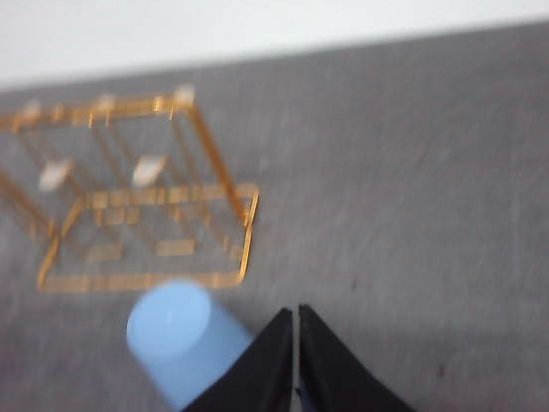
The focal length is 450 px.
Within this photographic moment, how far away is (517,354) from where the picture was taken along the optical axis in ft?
1.082

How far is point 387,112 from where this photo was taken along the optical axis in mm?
557

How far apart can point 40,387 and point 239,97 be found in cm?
43.4

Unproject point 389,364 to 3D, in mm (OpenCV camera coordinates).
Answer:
(90, 124, 347)

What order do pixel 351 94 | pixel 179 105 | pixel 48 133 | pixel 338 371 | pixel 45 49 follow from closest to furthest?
pixel 338 371, pixel 179 105, pixel 351 94, pixel 48 133, pixel 45 49

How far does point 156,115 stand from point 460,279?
0.482 meters

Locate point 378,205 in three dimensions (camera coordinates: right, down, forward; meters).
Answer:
(0.108, -0.001, 0.459)

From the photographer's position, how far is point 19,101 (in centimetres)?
79.8

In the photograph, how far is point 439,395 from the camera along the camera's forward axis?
12.73 inches

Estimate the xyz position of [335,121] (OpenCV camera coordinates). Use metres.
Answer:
(0.077, -0.107, 0.567)

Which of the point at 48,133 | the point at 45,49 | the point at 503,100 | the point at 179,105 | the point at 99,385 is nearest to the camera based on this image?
the point at 179,105

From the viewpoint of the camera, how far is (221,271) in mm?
446

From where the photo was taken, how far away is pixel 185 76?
0.734 m

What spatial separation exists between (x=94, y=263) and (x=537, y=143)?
0.488m

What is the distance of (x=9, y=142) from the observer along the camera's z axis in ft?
2.317

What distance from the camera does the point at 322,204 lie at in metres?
0.477

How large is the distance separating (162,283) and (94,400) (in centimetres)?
11.7

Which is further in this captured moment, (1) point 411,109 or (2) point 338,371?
(1) point 411,109

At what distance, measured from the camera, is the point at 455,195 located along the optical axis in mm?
446

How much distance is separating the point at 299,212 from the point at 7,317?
314 mm

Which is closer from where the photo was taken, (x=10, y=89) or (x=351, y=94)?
(x=351, y=94)

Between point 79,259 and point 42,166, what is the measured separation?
21.6 cm

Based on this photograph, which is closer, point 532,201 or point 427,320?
point 427,320
